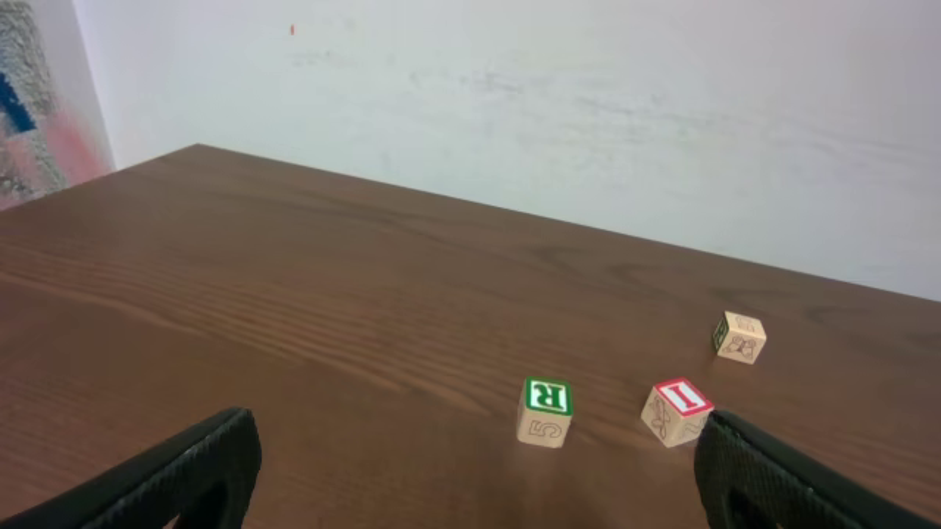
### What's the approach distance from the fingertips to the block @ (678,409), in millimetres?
Around 166 mm to go.

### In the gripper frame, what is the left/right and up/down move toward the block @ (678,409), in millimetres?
You'd move 133 mm right and 148 mm down.

